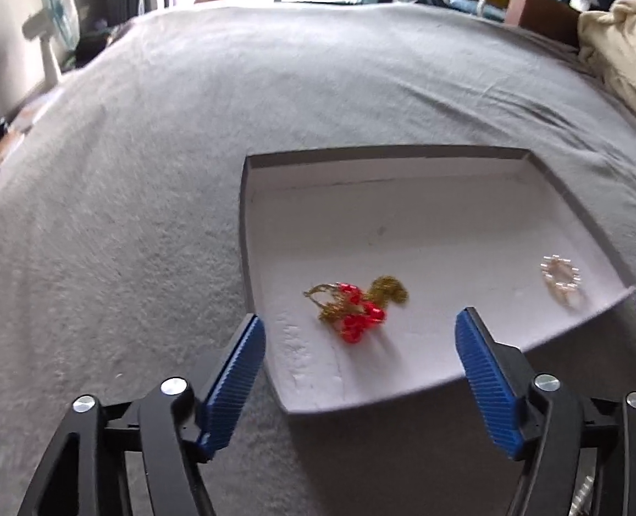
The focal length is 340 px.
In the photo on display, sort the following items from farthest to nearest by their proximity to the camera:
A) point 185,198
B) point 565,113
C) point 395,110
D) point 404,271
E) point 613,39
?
1. point 613,39
2. point 565,113
3. point 395,110
4. point 185,198
5. point 404,271

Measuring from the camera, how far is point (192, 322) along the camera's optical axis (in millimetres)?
199

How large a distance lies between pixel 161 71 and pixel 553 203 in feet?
1.827

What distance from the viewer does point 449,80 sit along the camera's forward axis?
470 millimetres

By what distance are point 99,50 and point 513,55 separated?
2.026 meters

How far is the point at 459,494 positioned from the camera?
138 millimetres

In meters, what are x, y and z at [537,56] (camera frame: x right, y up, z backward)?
(0.633, 0.594, -0.711)

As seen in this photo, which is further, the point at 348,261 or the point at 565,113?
the point at 565,113

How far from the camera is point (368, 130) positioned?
13.67 inches

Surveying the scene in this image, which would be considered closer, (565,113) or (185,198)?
(185,198)

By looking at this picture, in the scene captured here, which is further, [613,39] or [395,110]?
[613,39]

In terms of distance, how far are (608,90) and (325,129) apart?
104.2 cm

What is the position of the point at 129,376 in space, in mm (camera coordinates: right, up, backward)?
(-113, -71, -170)

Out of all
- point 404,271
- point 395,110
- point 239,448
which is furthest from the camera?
point 395,110

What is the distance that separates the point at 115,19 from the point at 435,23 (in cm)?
205.8

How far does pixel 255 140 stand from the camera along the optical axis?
0.319 m

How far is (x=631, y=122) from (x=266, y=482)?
3.631ft

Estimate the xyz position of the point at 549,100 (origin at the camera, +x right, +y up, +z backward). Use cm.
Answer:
(45.3, 31.2, -50.3)

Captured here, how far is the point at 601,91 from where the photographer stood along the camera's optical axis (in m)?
0.665

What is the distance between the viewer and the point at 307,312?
8.13 inches

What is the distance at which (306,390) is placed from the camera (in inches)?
6.90

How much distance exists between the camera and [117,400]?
0.523 feet

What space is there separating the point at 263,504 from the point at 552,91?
2.760ft
